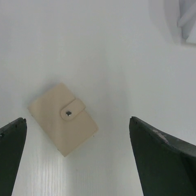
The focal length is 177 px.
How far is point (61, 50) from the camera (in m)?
0.343
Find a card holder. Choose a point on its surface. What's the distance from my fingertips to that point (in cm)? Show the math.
Where the fingertips would meet: pixel (77, 120), depth: about 14.9 cm
Card holder: pixel (62, 118), depth: about 28.7 cm
Ahead = object depth - fingertip depth = 28.7 - 14.9 = 13.8 cm
Right of the fingertips: about -2.5 cm
Down from the fingertips: about 1.4 cm
Distance = sqrt(ahead^2 + right^2 + down^2) = sqrt(13.8^2 + (-2.5)^2 + 1.4^2) = 14.1 cm
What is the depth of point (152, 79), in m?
0.339
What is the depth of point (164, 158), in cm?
8.6
